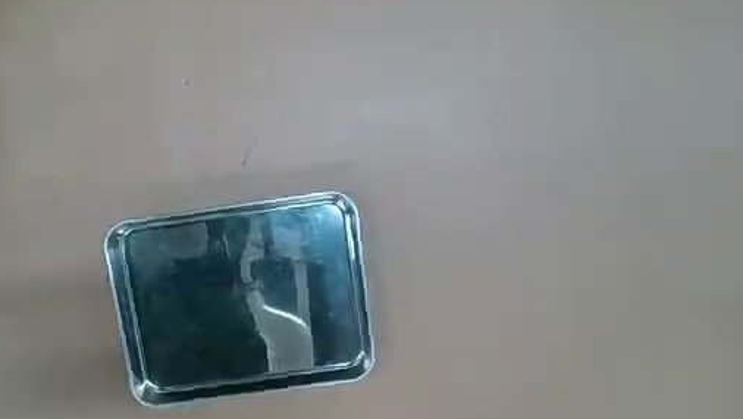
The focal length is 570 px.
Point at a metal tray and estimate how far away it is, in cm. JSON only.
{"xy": [241, 299], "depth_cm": 60.8}
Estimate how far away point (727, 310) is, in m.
0.614
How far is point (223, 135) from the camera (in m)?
0.593
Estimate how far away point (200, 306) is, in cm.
60.9
